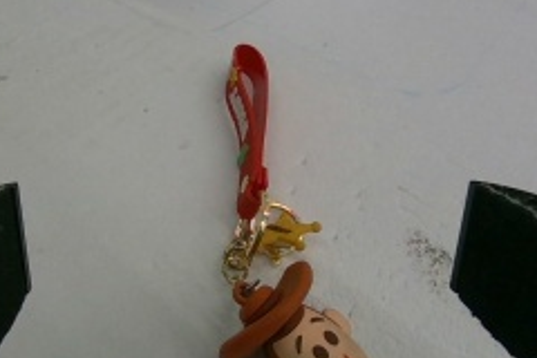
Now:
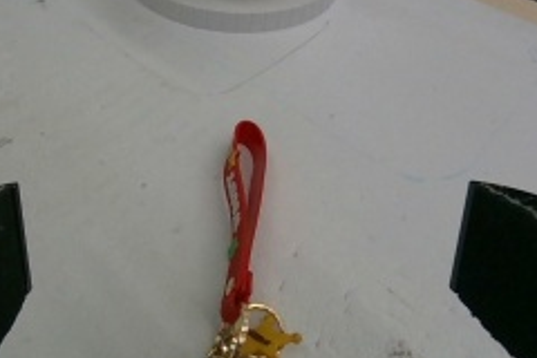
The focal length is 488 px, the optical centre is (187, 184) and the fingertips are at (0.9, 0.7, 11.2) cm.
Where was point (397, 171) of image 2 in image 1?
[394, 88]
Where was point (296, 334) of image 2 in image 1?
[315, 223]
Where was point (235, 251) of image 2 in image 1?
[245, 156]
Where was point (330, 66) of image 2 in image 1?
[318, 3]
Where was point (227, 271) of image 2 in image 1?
[239, 176]
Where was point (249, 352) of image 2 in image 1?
[270, 242]
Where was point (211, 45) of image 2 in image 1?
out of view
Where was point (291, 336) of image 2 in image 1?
[311, 225]
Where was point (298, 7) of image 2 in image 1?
out of view
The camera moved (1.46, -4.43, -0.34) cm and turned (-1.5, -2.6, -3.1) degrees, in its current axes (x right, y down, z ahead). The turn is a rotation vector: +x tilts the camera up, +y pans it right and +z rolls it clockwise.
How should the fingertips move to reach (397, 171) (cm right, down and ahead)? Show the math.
Match in image 1: (394, 88)
Lens distortion: small
Without the rotation = (394, 88) rotated by (1.5, 2.6, 3.1) degrees = (427, 85)
Shift in y = 85 - 171 = -86 px
Pixels from centre = 85 - 184 = -99 px
Depth = (focal length × move down - pixels from centre × move ahead) / shift = (488 × (-4.43) - (-99) × (-0.34)) / (-86) = (-2161.84 - 33.66) / (-86) = -2195.5 / (-86) = 25.5 cm
Right of the camera = (x - centre x) × depth / focal length = (397 - 187) × 25.5 / 488 = 11.0 cm
Down from the camera = (y - centre y) × depth / focal length = (171 - 184) × 25.5 / 488 = -0.7 cm
Offset = (right, down, depth) - fingertips = (11.0, -0.7, 25.5) - (0.9, 0.7, 11.2) = (10.1, -1.4, 14.3) cm
Is that point where the fingertips would close? no
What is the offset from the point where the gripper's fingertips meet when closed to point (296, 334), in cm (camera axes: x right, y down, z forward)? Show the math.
Match in image 1: (315, 223)
Lens distortion: small
Without the rotation = (315, 223) rotated by (1.5, 2.6, 3.1) degrees = (337, 218)
Shift in y = 218 - 334 = -116 px
Pixels from centre = 218 - 184 = 34 px
Depth = (focal length × move down - pixels from centre × move ahead) / shift = (488 × (-4.43) - 34 × (-0.34)) / (-116) = (-2161.84 - (-11.56)) / (-116) = -2150.28 / (-116) = 18.5 cm
Right of the camera = (x - centre x) × depth / focal length = (296 - 187) × 18.5 / 488 = 4.1 cm
Down from the camera = (y - centre y) × depth / focal length = (334 - 184) × 18.5 / 488 = 5.7 cm
Offset = (right, down, depth) - fingertips = (4.1, 5.7, 18.5) - (0.9, 0.7, 11.2) = (3.2, 5.0, 7.3) cm
Is that point where the fingertips would close? no
